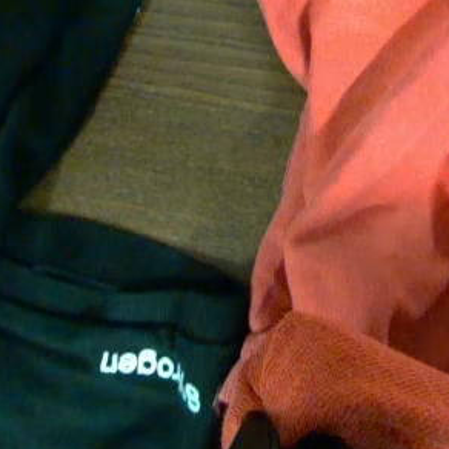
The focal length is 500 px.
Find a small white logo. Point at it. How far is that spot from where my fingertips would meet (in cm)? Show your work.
Where the fingertips would meet: pixel (288, 417), depth ≈ 9.5 cm
Small white logo: pixel (143, 363), depth ≈ 18.2 cm
Ahead = object depth - fingertip depth = 18.2 - 9.5 = 8.7 cm
Right of the fingertips ≈ -5.4 cm
Down from the fingertips ≈ 1.1 cm
Straight-line distance = √(ahead² + right² + down²) = √(8.7² + (-5.4)² + 1.1²) = 10.3 cm
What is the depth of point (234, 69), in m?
0.199
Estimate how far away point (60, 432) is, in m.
0.183
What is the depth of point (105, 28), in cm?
20.2
